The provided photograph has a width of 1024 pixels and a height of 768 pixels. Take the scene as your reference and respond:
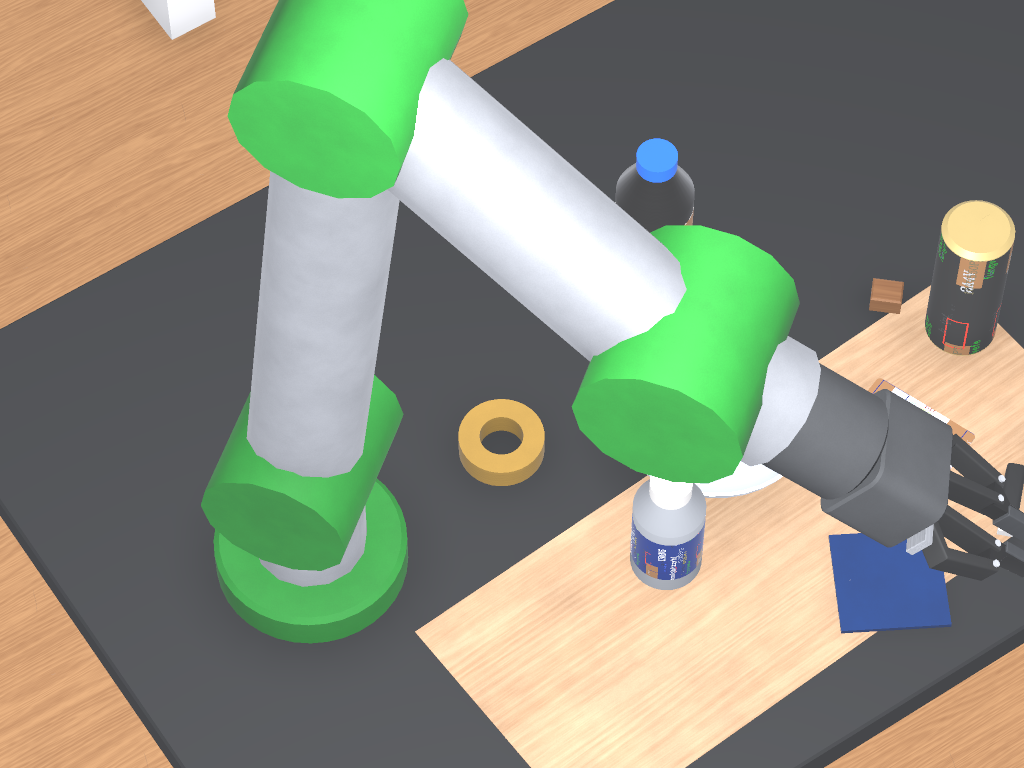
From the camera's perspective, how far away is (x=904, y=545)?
2657 millimetres

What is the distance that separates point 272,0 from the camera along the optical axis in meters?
4.07

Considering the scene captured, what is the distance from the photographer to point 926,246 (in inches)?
110.24

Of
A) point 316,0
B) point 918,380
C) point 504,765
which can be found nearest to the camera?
point 316,0

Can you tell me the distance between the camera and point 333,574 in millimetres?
2599

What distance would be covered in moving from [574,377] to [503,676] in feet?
0.84

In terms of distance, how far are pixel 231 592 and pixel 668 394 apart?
58.2cm

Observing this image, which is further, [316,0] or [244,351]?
[244,351]

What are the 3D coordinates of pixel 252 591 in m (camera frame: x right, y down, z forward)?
(-0.183, 0.146, 2.602)

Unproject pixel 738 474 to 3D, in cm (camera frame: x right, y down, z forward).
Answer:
(16.5, 6.6, 268.7)

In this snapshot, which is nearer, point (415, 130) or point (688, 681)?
point (415, 130)

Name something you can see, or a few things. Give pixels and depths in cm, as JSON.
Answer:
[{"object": "bottle", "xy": [667, 533], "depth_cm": 257.6}, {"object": "block", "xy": [886, 296], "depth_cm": 275.5}]

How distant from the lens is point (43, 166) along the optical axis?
3946mm

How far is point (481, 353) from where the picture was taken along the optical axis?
9.019 ft

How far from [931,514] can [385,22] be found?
45.5 centimetres

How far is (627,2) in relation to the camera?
2924mm

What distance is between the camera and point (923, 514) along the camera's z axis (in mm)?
2228

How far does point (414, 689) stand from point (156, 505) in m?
0.24
